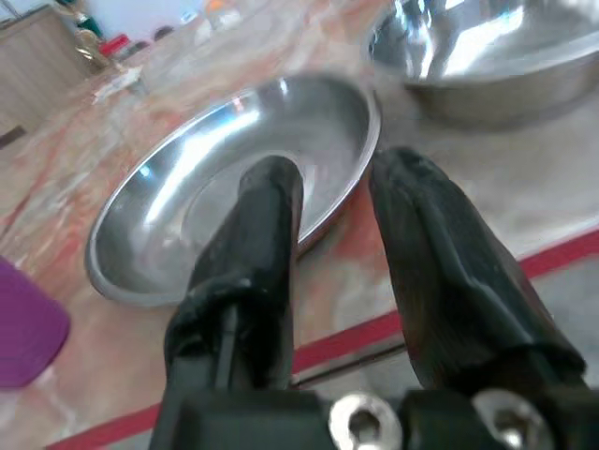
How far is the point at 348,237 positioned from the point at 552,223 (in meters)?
0.081

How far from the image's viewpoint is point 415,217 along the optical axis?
6.8 cm

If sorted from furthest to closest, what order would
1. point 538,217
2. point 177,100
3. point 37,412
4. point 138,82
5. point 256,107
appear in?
point 138,82
point 177,100
point 256,107
point 37,412
point 538,217

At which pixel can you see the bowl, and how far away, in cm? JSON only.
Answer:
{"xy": [487, 56], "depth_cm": 20.6}

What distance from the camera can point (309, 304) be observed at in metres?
0.163

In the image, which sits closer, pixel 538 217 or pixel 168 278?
pixel 538 217

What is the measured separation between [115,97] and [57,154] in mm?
133

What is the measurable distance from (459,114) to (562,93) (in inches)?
1.67

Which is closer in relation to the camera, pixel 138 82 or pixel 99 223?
pixel 99 223

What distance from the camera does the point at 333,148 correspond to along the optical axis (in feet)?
0.709

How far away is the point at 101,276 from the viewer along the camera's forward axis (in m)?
0.195

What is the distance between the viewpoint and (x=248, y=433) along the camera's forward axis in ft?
0.171

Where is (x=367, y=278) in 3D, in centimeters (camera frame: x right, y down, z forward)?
(2.9, 2.5, 15.9)

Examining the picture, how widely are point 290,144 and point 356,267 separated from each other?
4.32 inches

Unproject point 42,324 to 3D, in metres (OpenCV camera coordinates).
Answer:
(-0.151, 0.062, 0.219)

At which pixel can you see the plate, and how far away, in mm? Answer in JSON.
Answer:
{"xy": [188, 188], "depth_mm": 267}

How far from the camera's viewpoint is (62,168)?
477 millimetres

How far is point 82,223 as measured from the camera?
1.100ft

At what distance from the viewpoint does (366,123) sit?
0.189 m
